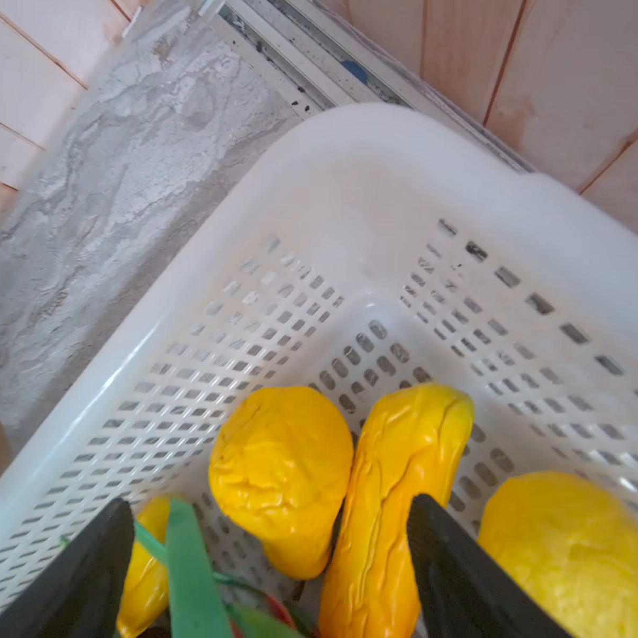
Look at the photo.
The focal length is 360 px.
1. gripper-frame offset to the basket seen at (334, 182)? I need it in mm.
Right by 24mm; up by 71mm; forward by 62mm
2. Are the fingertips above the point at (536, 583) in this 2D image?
Yes
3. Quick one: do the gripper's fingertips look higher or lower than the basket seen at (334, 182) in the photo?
Lower
